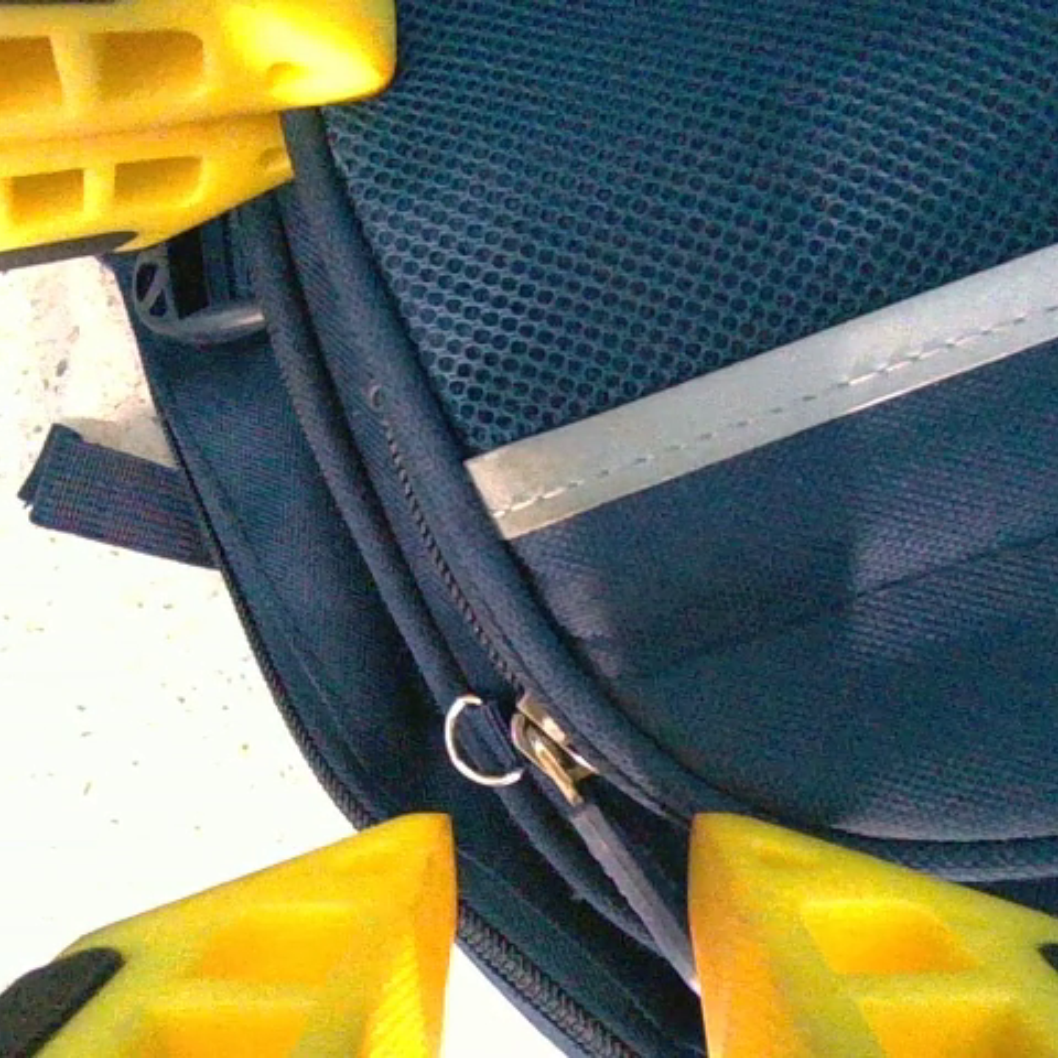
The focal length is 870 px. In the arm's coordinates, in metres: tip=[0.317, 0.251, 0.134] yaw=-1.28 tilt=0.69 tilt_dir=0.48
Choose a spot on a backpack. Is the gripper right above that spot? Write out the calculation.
Backpack: at (843, 155)
Going straight down, the gripper lands at: (593, 837)
Gap right in the image ≈ 0.032 m
Gap up in the image ≈ 0.071 m
Image right, in the arm's axes = (cos(yaw), sin(yaw)) = (cos(-1.28), sin(-1.28)) = (0.287, -0.958)
Image up, in the arm's axes = (-sin(yaw), cos(yaw)) = (0.958, 0.287)
Move = gap right × image right + gap up × image up = 0.032 × (0.287, -0.958) + 0.071 × (0.958, 0.287) = (0.077, -0.010) m
New position = tip + move = (0.317, 0.251) + (0.077, -0.010) = (0.394, 0.241) m
Distance to move = √(0.077² + (-0.010)²) = 0.078 m
Lined up (within 0.02 m)? 0.078 ≥ 0.02, so no
